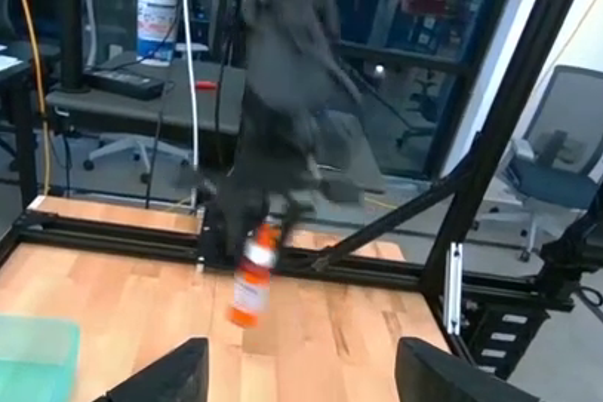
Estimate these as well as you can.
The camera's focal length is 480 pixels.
**Question:** sideways offset the red-orange bottle vs gripper
Use centimeters. Reply in plain English.
**Answer:** 0.8cm left or so.

**Question:** how far in front of the tool tip is the red-orange bottle, along the approach
Use centimeters. Reply in plain English.
**Answer:** It's 35.8cm.

